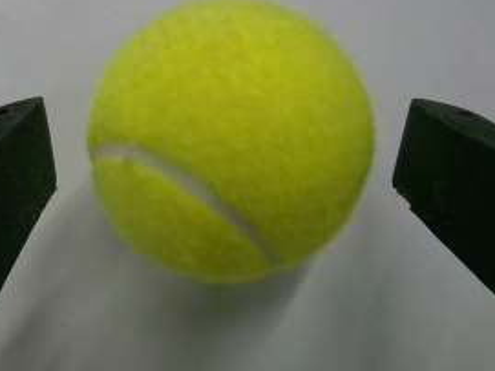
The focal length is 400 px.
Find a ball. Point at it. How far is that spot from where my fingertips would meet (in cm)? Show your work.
Where the fingertips would meet: at (216, 134), depth ≈ 10.8 cm
Ball: at (231, 139), depth ≈ 6.8 cm
Forward = object depth − fingertip depth = 6.8 − 10.8 = -4.0 cm
Right of the fingertips ≈ 0.1 cm
Down from the fingertips ≈ 0.3 cm
Total distance = √(forward² + right² + down²) = √((-4.0)² + 0.1² + 0.3²) = 4.0 cm
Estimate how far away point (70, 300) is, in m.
0.112
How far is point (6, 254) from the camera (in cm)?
7.6
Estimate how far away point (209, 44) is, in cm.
7.2
